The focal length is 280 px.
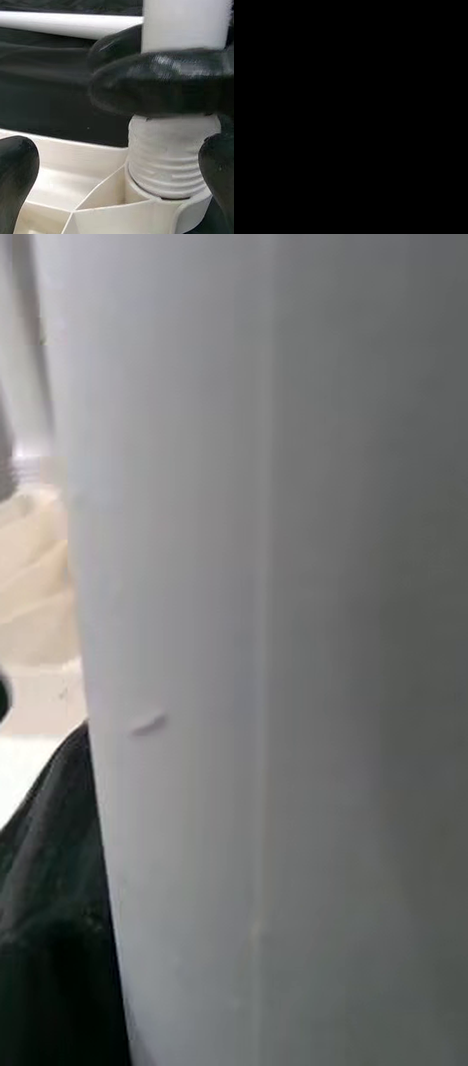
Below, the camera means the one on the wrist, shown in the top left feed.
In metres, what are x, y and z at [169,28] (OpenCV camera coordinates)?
(0.022, -0.037, 0.121)

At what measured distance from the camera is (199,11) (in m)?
0.117

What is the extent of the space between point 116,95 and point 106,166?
3.98 inches

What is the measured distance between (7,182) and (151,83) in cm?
6.2

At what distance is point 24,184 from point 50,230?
0.348ft

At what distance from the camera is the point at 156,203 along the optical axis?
16.1 centimetres

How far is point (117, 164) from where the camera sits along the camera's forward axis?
199 millimetres

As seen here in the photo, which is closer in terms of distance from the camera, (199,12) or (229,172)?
(229,172)

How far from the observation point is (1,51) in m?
0.424

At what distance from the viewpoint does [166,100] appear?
0.109 meters

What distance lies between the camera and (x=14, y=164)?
77mm

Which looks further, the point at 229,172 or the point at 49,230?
the point at 49,230

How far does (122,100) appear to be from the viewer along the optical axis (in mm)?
114

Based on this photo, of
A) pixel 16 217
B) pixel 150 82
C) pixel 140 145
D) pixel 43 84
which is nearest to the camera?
pixel 16 217

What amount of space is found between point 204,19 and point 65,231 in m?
0.128

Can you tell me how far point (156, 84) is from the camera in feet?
0.348

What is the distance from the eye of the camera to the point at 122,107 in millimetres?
117

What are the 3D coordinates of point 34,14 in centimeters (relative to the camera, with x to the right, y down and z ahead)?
(-13.5, -16.7, 44.9)

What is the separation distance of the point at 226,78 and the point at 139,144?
0.209ft

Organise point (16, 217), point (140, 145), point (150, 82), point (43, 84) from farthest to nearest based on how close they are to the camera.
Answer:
point (43, 84) > point (140, 145) > point (150, 82) > point (16, 217)

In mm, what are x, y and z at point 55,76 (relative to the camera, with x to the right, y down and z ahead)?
(-81, -53, 360)

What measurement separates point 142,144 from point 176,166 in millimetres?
21
